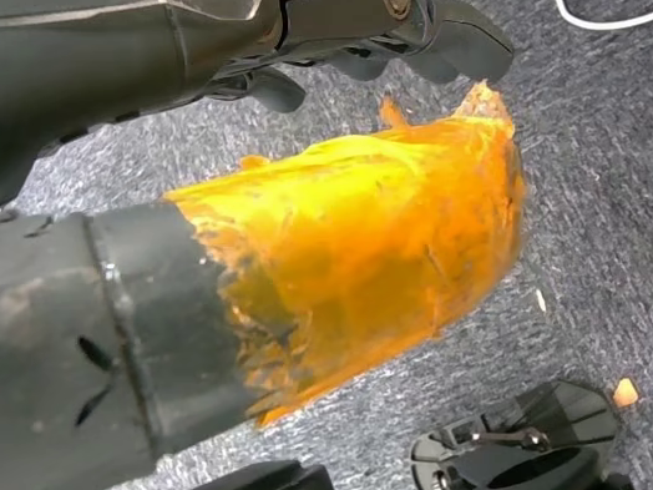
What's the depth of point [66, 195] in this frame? 1.119 meters
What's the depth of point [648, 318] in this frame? 0.573 meters
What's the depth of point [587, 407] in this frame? 0.592 meters
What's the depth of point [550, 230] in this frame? 0.632 meters
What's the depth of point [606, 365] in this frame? 0.592 meters
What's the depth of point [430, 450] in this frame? 0.682 meters
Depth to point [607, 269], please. 0.597 meters
